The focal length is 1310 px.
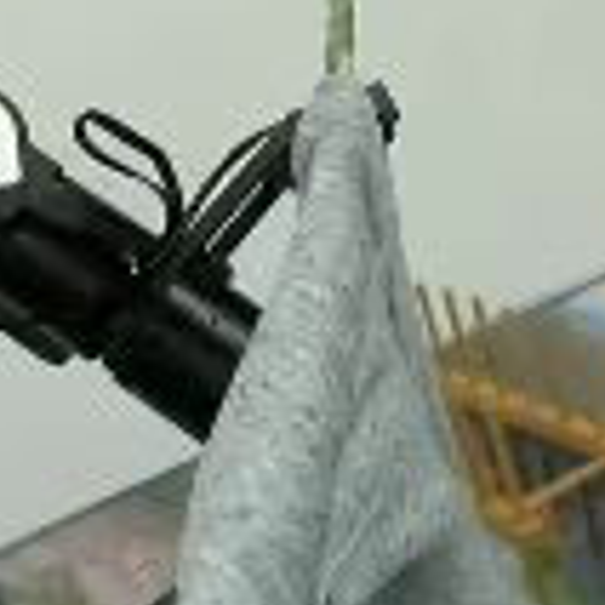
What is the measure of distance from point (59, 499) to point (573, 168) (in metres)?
0.61

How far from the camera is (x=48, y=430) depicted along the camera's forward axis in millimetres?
1178

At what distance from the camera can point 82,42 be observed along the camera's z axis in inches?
42.88

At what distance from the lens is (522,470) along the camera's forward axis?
3.419 feet

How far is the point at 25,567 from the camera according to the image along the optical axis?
42.48 inches

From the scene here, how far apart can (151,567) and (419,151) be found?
504 millimetres

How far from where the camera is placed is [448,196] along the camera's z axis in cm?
131.5

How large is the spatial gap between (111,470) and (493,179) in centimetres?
47.5

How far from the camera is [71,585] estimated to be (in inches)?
40.44

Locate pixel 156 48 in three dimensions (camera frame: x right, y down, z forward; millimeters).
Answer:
(-122, -210, 1113)

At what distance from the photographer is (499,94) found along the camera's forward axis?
130.4cm

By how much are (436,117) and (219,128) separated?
0.800 ft

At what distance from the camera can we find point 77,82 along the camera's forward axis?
3.589 feet

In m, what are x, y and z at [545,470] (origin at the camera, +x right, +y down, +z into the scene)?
(0.190, 0.132, 1.031)

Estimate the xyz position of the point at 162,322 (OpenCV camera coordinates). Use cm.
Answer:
(-6.4, 0.9, 59.5)

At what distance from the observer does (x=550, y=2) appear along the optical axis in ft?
4.26
